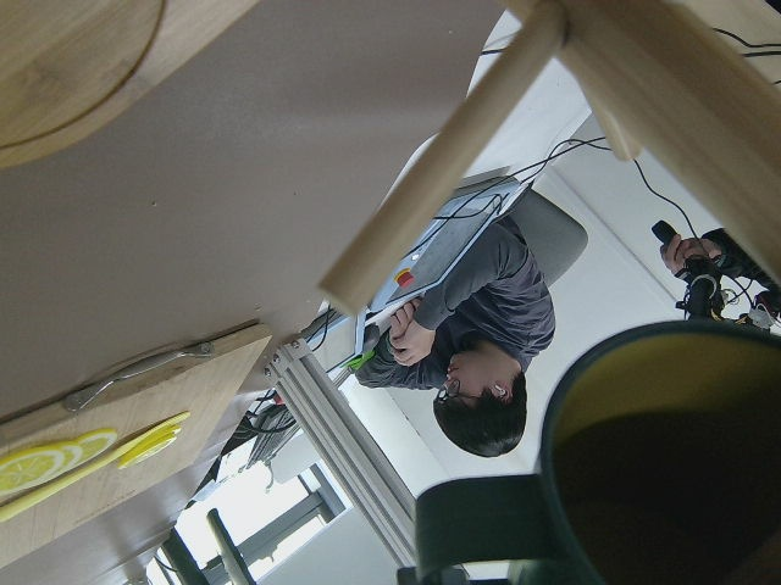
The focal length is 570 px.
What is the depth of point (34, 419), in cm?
38.8
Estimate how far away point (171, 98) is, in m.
0.24
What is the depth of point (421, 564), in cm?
11.6
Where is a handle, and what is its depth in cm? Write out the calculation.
Position in the image: (481, 518)
Endpoints: (416, 535), (547, 510)
Size in pixels = sqrt((547 - 416)^2 + (535 - 510)^2) = 133 px
Actual size ≈ 2.7 cm
Depth = focal length * actual size / size in pixels = 570 * 2.7 / 133 = 11.6 cm
